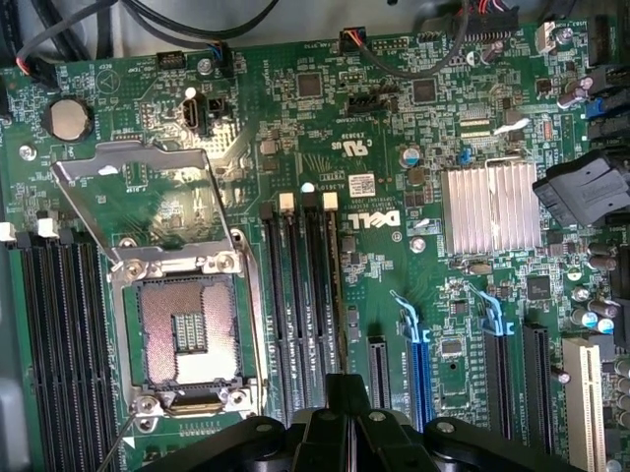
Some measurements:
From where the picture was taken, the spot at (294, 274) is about 20.0 cm away.
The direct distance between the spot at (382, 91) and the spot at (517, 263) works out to 11.4 cm.
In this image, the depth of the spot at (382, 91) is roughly 19.9 cm.
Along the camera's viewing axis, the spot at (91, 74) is 19.9 cm out.
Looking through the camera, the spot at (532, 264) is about 20.2 cm away.
